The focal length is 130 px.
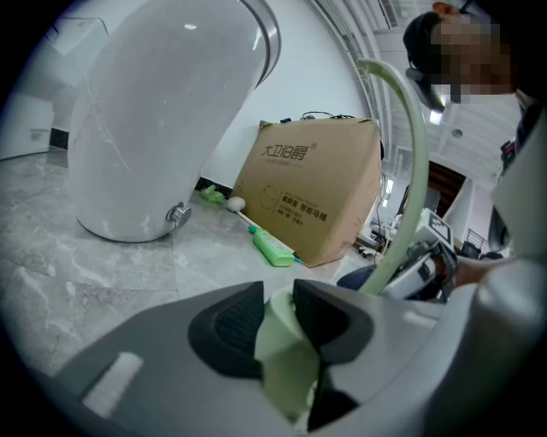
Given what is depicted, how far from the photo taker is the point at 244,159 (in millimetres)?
939

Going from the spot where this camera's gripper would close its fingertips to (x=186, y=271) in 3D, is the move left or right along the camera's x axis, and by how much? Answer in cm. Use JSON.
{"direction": "left", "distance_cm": 16.8}

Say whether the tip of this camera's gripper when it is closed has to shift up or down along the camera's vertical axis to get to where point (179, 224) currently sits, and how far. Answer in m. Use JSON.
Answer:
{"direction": "up", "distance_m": 0.036}

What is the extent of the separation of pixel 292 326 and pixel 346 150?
0.560 metres

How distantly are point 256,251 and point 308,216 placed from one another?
0.242m

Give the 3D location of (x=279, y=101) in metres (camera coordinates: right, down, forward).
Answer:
(0.017, -0.979, 0.869)

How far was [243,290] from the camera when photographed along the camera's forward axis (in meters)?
0.078

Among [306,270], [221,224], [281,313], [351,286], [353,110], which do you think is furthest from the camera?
[353,110]

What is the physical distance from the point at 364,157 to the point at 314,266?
18.37 inches

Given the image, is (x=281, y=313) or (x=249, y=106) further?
(x=249, y=106)

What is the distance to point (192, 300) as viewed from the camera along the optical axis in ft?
0.183

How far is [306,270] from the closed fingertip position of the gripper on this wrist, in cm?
35.5

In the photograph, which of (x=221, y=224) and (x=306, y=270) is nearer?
(x=306, y=270)

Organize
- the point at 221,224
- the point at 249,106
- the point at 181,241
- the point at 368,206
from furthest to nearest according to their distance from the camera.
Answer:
the point at 249,106 > the point at 368,206 > the point at 221,224 > the point at 181,241

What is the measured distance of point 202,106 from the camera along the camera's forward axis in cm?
13.8

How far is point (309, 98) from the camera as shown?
1.020 meters

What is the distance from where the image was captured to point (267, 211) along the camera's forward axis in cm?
64.9

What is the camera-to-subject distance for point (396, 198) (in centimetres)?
307.6

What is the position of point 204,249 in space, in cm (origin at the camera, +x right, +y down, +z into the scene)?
(-17.3, 8.0, 27.9)

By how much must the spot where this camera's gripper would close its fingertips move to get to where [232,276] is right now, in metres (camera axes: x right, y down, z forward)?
(-0.100, 0.069, 0.131)

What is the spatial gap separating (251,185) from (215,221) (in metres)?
0.395

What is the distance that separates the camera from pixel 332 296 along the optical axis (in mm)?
65

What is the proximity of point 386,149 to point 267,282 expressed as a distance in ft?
14.211

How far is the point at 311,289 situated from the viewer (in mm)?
80

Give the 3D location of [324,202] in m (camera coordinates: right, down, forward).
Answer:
(0.179, -0.053, 0.470)

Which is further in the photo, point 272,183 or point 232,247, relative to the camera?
point 272,183

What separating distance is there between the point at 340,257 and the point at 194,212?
746mm
